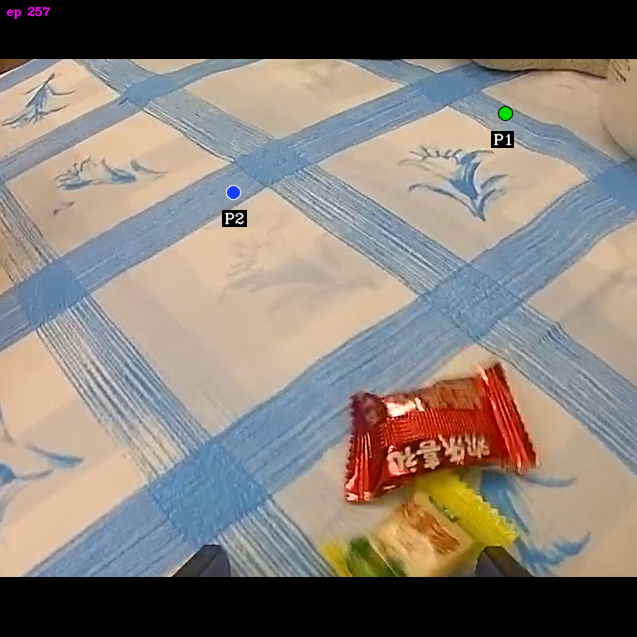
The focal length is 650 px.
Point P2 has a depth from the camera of 28 centimeters.
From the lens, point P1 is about 31 centimeters away.
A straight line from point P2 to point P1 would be 15 centimeters long.
